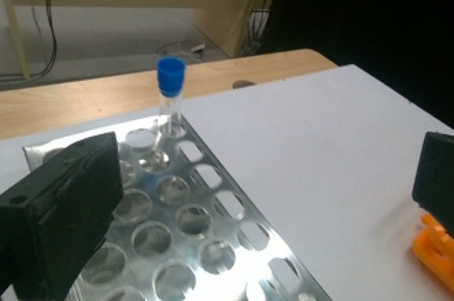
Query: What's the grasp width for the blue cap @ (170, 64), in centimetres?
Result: It's about 1.4 centimetres across.
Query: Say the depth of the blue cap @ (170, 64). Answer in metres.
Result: 0.174 metres.
